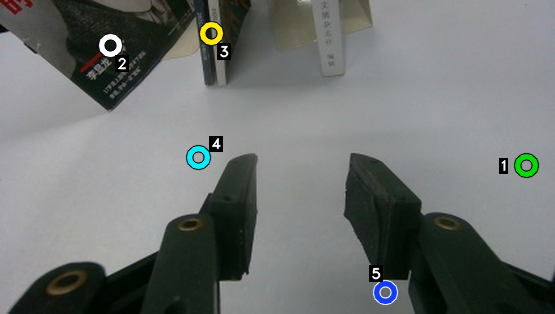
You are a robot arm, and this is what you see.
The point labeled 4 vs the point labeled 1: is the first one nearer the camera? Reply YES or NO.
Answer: NO
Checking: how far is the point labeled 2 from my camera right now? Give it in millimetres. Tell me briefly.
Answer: The camera is 264 mm from the point labeled 2.
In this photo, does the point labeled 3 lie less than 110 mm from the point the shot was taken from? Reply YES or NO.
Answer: NO
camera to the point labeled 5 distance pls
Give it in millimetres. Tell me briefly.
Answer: Roughly 130 mm.
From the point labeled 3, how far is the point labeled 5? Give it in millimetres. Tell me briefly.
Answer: roughly 202 mm
